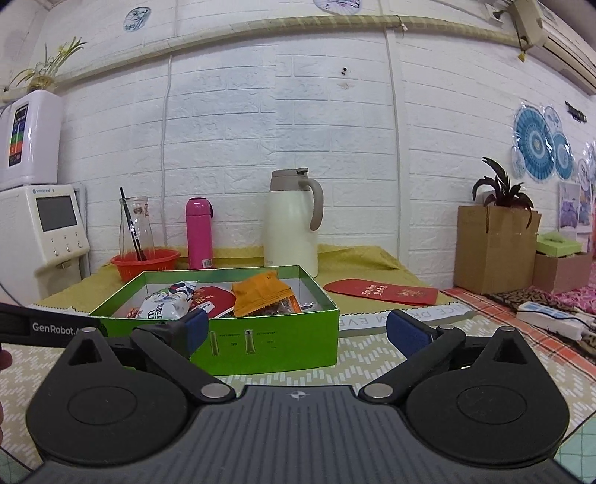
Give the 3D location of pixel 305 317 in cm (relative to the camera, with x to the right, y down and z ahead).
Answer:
(0.6, 7.5, 26.9)

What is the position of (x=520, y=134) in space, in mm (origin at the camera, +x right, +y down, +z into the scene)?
(860, -417, 759)

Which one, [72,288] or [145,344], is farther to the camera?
[72,288]

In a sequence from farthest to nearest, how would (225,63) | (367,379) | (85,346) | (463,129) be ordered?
(463,129), (225,63), (367,379), (85,346)

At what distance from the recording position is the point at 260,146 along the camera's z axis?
713mm

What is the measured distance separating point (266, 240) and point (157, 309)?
0.410 m

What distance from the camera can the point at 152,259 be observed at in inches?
24.43

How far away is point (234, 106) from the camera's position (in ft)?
2.264

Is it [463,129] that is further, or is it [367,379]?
[463,129]

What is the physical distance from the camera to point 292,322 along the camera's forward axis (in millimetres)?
267

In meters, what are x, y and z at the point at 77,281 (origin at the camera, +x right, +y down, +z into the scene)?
(-0.710, 0.128, 0.670)

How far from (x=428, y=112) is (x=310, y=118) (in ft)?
1.238

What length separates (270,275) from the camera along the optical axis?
12.78 inches

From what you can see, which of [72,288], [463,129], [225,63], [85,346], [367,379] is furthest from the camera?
[463,129]

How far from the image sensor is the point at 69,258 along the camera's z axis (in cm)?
58.2

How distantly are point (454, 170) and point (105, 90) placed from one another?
1.156 meters

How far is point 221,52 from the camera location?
659 millimetres

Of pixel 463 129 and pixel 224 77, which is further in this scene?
pixel 463 129

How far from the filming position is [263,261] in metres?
0.743

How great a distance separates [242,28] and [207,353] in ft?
2.671

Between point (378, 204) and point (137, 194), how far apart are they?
69.5cm

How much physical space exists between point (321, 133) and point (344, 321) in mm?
525

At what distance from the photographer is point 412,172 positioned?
749 mm
